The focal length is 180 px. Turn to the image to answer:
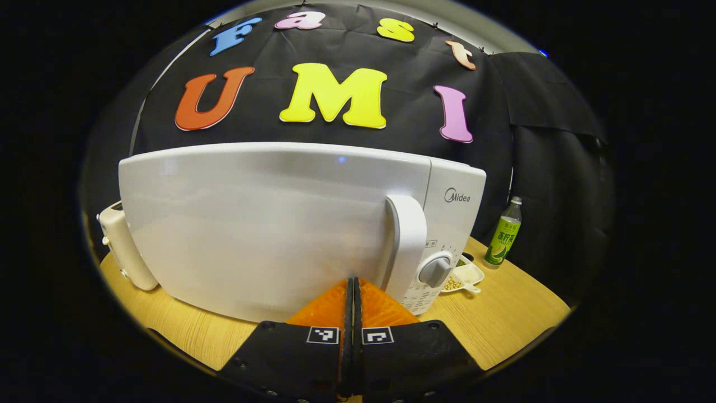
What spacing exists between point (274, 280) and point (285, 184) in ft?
0.311

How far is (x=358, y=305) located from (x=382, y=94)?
2.011ft

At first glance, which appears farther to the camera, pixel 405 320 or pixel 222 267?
pixel 222 267

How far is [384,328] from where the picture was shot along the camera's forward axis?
0.064m

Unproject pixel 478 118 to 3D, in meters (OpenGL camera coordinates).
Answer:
(0.525, 0.414, -0.546)

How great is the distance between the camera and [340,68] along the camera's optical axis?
42.6cm

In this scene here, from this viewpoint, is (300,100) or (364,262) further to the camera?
(300,100)

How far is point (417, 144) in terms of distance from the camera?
535 millimetres

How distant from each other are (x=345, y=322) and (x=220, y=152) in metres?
0.144

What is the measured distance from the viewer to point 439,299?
0.773 feet

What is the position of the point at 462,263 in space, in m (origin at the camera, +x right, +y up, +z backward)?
(0.240, -0.153, -0.328)

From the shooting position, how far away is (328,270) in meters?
0.133

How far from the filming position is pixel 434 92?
0.500m

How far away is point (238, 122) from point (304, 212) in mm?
517

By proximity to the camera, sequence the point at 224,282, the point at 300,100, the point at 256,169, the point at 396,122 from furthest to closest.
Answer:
the point at 396,122
the point at 300,100
the point at 224,282
the point at 256,169

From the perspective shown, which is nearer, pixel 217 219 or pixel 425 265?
pixel 217 219

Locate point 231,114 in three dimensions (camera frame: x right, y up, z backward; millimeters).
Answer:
(-383, 313, -386)

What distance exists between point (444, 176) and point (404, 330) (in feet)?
0.400

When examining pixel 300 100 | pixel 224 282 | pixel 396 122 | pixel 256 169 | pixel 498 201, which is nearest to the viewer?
pixel 256 169

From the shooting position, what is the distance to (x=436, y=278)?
14.1 cm

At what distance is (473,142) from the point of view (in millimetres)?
568

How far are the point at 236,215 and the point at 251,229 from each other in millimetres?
16

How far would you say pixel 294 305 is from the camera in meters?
0.142
